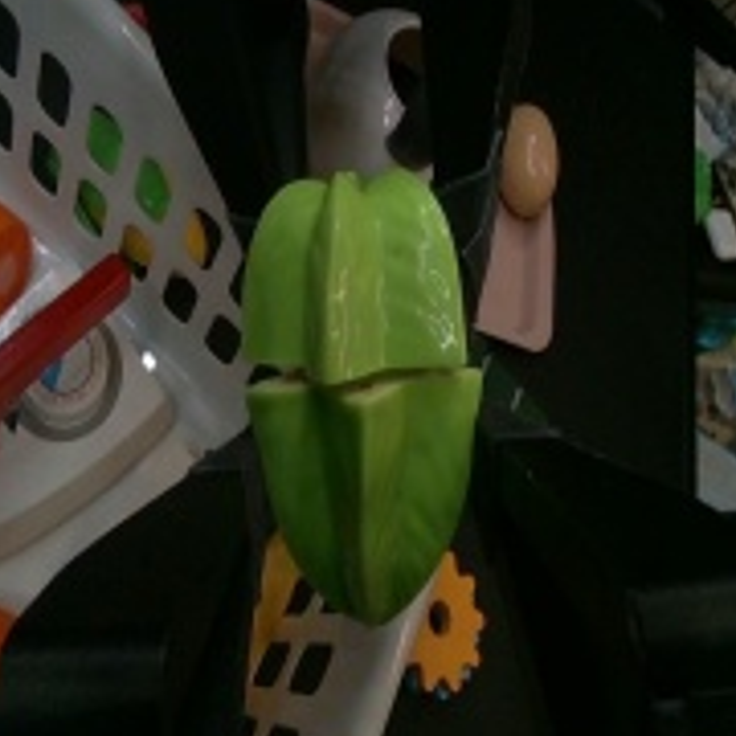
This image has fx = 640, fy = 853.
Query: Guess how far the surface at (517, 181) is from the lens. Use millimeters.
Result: 420 millimeters
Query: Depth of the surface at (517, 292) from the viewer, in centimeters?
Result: 42.2 centimeters
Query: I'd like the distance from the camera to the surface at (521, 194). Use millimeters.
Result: 422 millimeters
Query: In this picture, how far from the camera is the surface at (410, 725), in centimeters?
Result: 32.6 centimeters
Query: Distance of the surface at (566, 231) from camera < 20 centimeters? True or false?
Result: false
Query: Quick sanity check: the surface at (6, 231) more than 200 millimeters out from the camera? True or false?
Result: true
